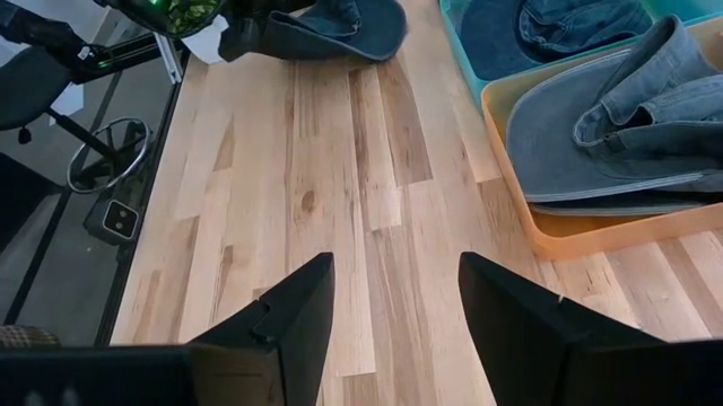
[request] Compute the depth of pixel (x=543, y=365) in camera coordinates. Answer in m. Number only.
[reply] 0.065
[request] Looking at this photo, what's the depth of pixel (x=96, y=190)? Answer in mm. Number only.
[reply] 1948
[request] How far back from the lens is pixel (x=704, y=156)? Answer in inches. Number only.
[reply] 10.6
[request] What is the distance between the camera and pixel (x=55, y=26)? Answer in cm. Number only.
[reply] 73.6
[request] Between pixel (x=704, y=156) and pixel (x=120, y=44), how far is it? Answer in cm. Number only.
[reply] 102.9
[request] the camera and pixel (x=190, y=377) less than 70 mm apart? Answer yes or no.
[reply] Yes
